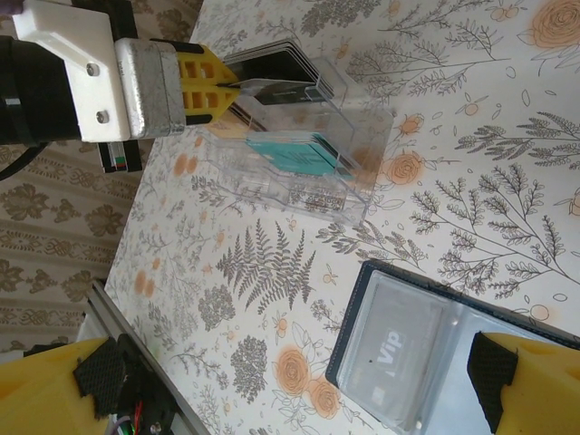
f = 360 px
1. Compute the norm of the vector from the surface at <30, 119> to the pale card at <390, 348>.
About 10.5 inches
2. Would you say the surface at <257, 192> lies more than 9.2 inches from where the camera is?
Yes
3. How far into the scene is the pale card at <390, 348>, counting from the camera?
About 9.9 inches
